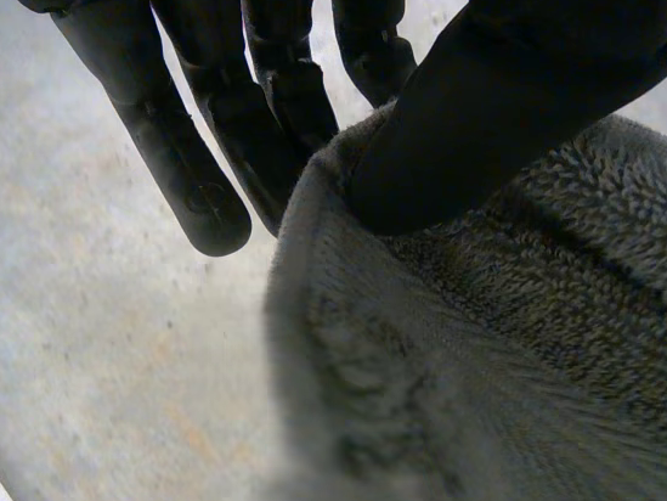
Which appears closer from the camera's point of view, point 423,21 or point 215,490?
point 215,490

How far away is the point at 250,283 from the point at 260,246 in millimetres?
66

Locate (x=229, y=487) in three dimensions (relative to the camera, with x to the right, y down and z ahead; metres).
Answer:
(-0.144, 0.326, 0.658)

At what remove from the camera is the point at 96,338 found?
0.75 meters

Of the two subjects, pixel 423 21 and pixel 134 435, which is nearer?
pixel 134 435

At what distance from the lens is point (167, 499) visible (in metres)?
0.66

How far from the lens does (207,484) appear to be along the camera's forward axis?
662mm

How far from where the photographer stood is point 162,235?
2.642 ft

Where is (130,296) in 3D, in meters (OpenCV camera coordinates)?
(-0.324, 0.073, 0.768)

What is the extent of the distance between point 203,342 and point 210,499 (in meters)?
0.22

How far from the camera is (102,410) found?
70.5 cm

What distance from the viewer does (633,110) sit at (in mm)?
845

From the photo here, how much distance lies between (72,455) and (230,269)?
34.5 centimetres

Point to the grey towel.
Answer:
(538, 353)

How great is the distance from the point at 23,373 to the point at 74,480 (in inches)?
7.18

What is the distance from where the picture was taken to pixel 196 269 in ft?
2.55

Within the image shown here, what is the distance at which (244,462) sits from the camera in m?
0.67
